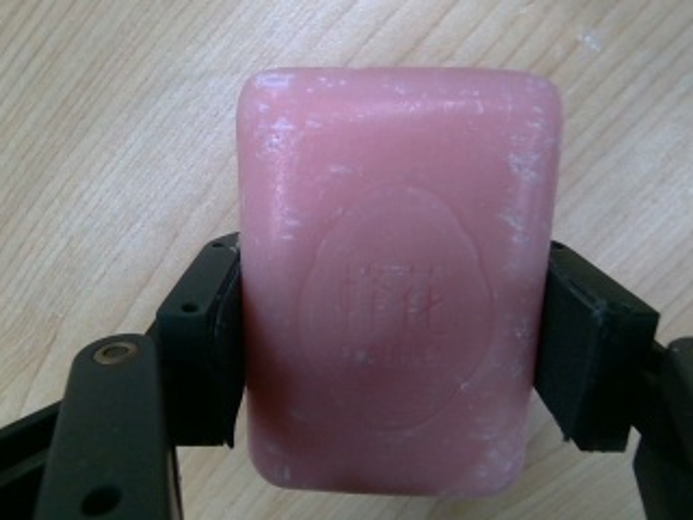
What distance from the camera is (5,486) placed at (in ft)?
0.20

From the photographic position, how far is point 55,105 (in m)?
0.12

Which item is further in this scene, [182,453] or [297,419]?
[182,453]

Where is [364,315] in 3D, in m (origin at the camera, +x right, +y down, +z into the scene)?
(0.003, 0.009, 0.075)

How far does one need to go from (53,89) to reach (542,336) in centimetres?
13.3

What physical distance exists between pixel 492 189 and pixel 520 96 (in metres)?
0.01

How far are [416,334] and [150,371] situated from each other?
0.04 meters

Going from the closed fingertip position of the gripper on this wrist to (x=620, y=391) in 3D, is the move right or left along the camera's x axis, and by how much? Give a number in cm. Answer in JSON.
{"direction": "right", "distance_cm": 3.5}

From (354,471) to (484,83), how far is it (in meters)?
0.07

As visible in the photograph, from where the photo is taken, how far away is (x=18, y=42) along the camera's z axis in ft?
0.39

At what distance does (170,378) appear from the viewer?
7.1cm

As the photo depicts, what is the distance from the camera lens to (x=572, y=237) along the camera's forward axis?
0.423 ft

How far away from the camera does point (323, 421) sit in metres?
0.08

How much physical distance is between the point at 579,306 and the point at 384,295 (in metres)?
0.03

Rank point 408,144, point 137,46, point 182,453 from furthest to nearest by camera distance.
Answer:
point 182,453, point 137,46, point 408,144

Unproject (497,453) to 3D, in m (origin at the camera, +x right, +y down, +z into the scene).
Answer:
(0.025, 0.033, 0.080)

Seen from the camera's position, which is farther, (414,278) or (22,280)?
(22,280)

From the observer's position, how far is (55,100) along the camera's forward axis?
0.12 metres

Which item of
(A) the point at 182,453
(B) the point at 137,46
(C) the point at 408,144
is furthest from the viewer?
(A) the point at 182,453

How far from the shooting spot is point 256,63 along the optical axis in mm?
120

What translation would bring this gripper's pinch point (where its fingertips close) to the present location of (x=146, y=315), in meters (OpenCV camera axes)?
(-0.066, 0.009, 0.023)

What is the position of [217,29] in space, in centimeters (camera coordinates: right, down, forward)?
(-3.3, -5.9, 11.8)

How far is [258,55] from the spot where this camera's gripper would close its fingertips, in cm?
6.7

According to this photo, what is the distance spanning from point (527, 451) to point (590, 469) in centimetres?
2.0

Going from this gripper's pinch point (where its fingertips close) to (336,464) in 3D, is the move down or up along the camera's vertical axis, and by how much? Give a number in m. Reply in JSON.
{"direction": "down", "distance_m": 0.028}

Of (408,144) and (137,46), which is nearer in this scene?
(408,144)

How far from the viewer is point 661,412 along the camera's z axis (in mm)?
68
